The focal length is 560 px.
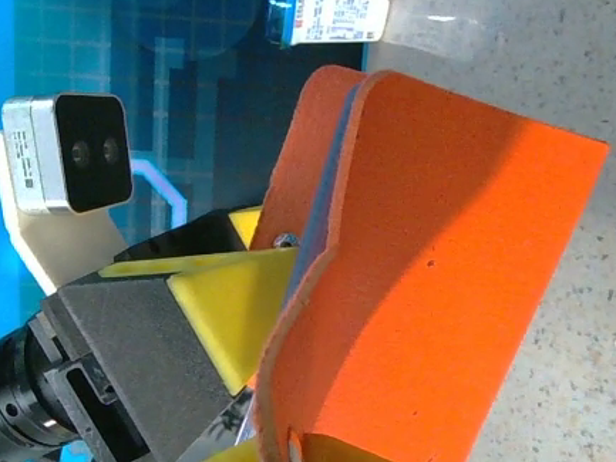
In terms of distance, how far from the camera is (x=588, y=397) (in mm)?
209

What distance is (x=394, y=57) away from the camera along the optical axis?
51.3cm

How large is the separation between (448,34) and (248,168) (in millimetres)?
365

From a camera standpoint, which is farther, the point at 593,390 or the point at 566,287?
the point at 566,287

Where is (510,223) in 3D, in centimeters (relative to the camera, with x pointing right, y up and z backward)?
(4.7, 0.2, -13.1)

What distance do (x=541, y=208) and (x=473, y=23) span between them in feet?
0.808

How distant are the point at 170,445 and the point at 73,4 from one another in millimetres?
641

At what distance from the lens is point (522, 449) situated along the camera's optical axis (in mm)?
251

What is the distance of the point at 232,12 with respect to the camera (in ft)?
2.210

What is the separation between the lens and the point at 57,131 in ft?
0.607

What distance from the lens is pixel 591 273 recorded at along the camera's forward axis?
21.4 cm

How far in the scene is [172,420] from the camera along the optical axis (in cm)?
14.3

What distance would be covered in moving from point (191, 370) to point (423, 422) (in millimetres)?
61

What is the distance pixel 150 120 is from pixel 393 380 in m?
0.607

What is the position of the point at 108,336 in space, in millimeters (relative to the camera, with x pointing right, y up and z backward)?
(-52, -28, -143)

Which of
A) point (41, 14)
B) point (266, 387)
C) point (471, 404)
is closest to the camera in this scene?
point (266, 387)

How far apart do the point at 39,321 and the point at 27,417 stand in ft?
0.195

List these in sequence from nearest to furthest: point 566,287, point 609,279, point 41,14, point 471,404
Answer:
point 471,404 → point 609,279 → point 566,287 → point 41,14

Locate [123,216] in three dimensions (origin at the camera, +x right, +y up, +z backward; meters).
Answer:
(-0.230, 0.017, -0.687)

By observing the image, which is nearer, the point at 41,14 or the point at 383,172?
the point at 383,172

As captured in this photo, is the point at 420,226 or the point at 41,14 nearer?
the point at 420,226

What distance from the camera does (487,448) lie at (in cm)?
28.4

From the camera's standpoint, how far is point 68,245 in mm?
207
